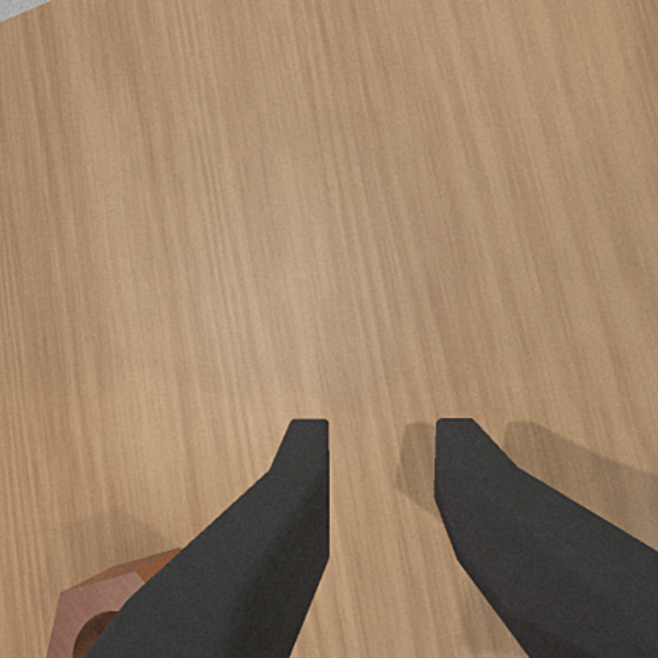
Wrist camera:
Measured from the camera, the closer of the point at [564, 76] and the point at [111, 324] is the point at [564, 76].
Looking through the camera, the point at [13, 317] is about 18.2 centimetres away.
The distance separating the point at [338, 431] and the point at [200, 308] is roughly 5.2 centimetres.
A straight line from the point at [564, 76] to the point at [486, 232] would be 4.3 centimetres long.
